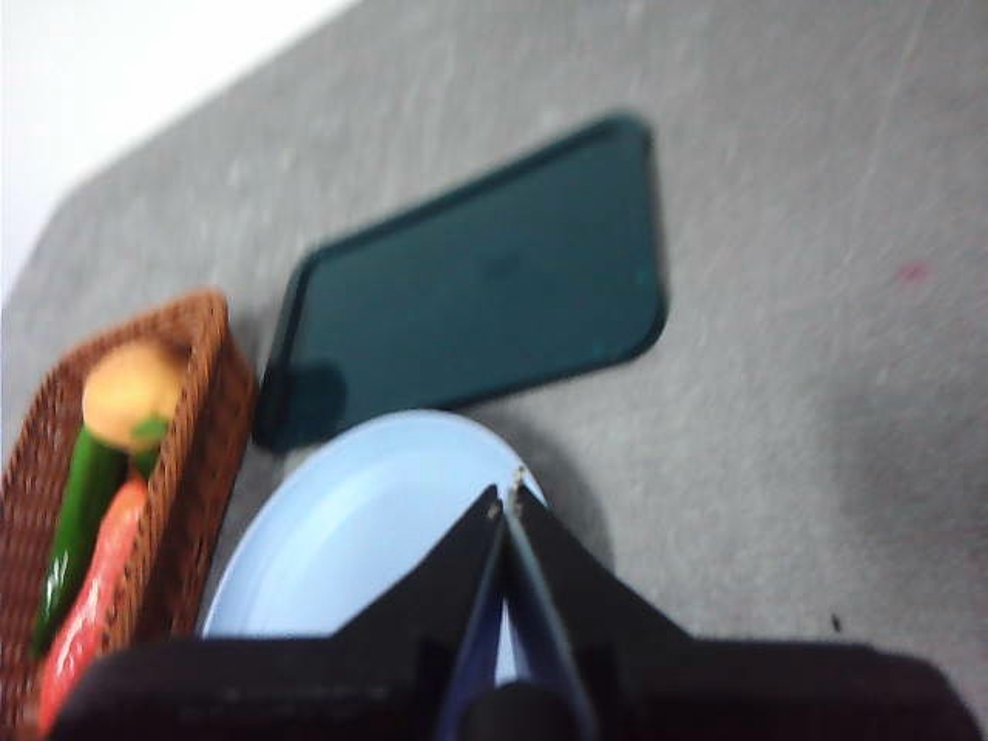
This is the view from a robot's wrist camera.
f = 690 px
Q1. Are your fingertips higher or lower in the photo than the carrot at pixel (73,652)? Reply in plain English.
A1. In the photo, the fingertips appear higher than the carrot at pixel (73,652).

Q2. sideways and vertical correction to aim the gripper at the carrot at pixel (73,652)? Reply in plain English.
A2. Move 23.9 cm left and 21.2 cm down to align with the carrot at pixel (73,652).

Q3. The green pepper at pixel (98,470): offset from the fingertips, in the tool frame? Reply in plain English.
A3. The hand-frame displacement from the fingertips to the green pepper at pixel (98,470) is 26.6 cm left, 15.5 cm down and 29.8 cm forward.

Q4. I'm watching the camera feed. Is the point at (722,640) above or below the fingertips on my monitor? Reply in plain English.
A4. The point at (722,640) appears below the fingertips in the shot.

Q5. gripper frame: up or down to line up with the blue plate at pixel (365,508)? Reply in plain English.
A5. In the gripper's own frame, pointing straight at the blue plate at pixel (365,508) requires the gripper to move down.

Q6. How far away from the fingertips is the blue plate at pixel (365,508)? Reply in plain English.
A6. 24.3 cm from the fingertips.

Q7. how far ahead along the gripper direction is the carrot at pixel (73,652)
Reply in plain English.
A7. 19.7 cm.

